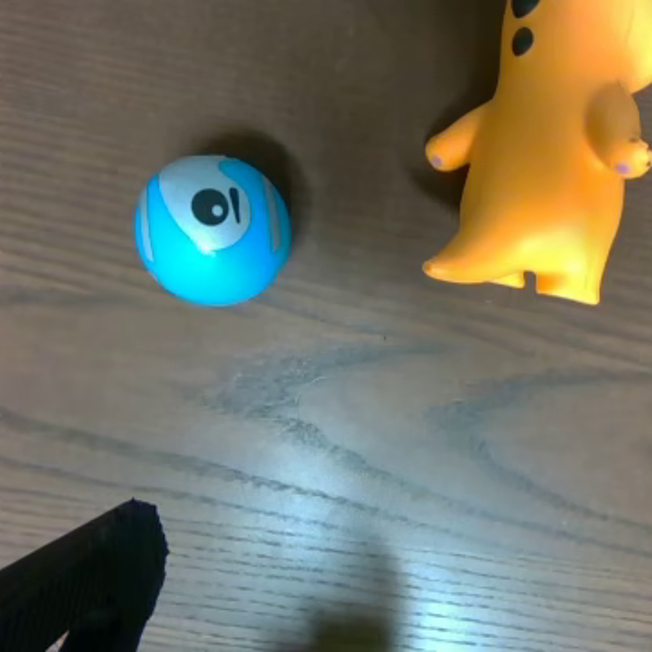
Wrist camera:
> Is the measured width of the blue ball at 212,220 below 3.1 in? Yes or no?
yes
> From the camera's view, to reach the yellow toy at 549,143, which way must the blue ball at 212,220 travel horizontally?
right
